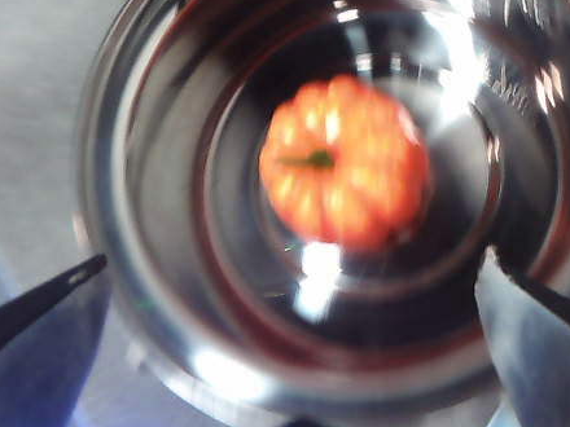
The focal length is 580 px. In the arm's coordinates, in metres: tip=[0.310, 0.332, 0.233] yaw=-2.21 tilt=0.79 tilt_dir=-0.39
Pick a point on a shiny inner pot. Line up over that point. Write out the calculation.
Shiny inner pot: pixel (137, 106)
Spot straight below the gripper: (374, 336)
Gap right in the image ≈ -0.097 m
Gap up in the image ≈ 0.096 m
Image right, in the arm's axes = (cos(yaw), sin(yaw)) = (cos(-2.21), sin(-2.21)) = (-0.597, -0.803)
Image up, in the arm's axes = (-sin(yaw), cos(yaw)) = (0.803, -0.597)
Move = gap right · image right + gap up · image up = -0.097 · (-0.597, -0.803) + 0.096 · (0.803, -0.597) = (0.135, 0.021) m
Target = tip + move = (0.310, 0.332) + (0.135, 0.021) = (0.445, 0.353) m
Length of the move = √(0.135² + 0.021²) = 0.137 m
Lined up already (within 0.02 m)? 0.137 ≥ 0.02, so no
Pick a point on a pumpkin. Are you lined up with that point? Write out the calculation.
Pumpkin: pixel (345, 163)
Spot straight below the gripper: (374, 336)
Gap right in the image ≈ -0.003 m
Gap up in the image ≈ 0.065 m
Image right, in the arm's axes = (cos(yaw), sin(yaw)) = (cos(-2.21), sin(-2.21)) = (-0.597, -0.803)
Image up, in the arm's axes = (-sin(yaw), cos(yaw)) = (0.803, -0.597)
Move = gap right · image right + gap up · image up = -0.003 · (-0.597, -0.803) + 0.065 · (0.803, -0.597) = (0.054, -0.036) m
Target = tip + move = (0.310, 0.332) + (0.054, -0.036) = (0.364, 0.296) m
Length of the move = √(0.054² + (-0.036)²) = 0.065 m
Lined up (within 0.02 m)? 0.065 ≥ 0.02, so no
